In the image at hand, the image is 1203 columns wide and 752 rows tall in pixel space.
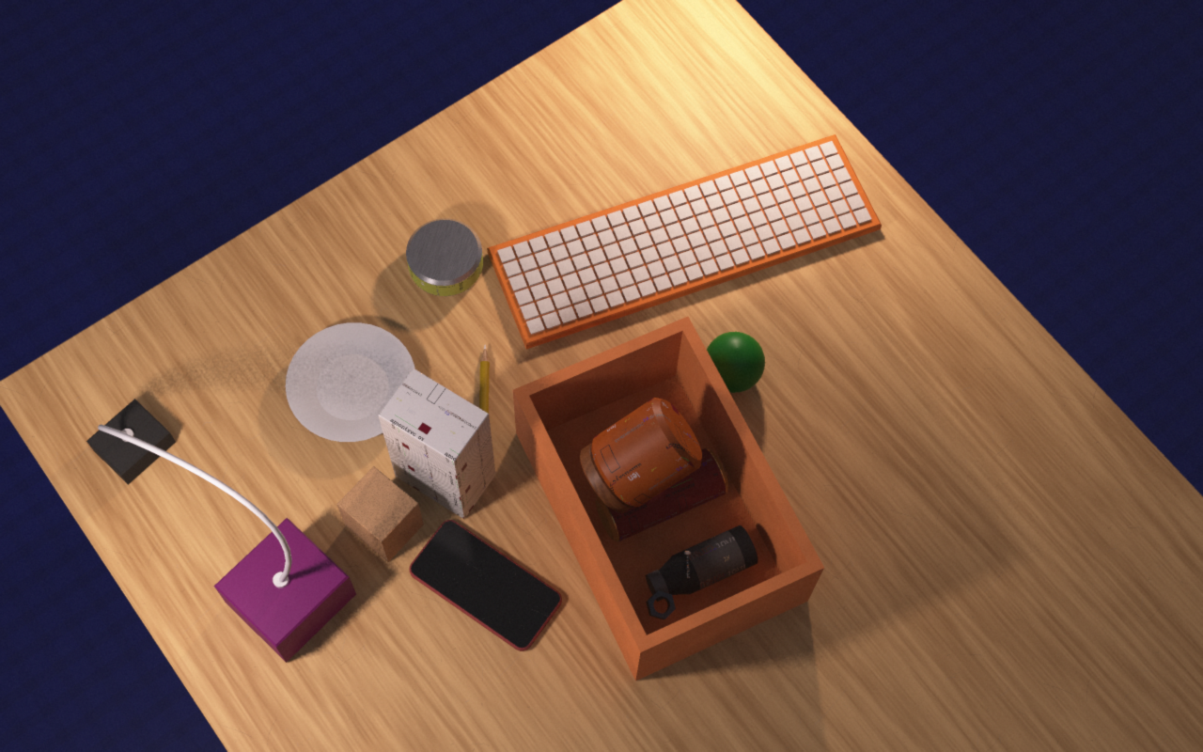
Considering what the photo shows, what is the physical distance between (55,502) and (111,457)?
1.00m

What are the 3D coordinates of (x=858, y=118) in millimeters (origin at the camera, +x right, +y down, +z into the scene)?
(466, -466, 2961)

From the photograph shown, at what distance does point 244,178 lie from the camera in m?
2.89

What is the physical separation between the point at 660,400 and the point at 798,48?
5.097 feet

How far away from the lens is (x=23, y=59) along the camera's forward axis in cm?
297.7

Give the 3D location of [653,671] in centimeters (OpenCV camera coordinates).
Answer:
(5.3, 30.2, 166.8)

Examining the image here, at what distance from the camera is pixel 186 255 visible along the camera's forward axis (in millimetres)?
2824

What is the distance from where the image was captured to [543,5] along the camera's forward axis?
9.999 ft

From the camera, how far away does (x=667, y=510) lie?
5.570 ft

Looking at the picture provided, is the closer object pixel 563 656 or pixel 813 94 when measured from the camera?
pixel 563 656

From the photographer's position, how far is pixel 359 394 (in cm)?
178.6

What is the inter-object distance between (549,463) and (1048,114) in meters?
1.69

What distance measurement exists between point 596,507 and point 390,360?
0.28 metres

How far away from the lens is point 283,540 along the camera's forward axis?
1.52 metres

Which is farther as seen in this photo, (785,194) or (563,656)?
(785,194)

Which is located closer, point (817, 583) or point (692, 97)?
point (817, 583)

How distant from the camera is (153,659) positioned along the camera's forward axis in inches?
100.06
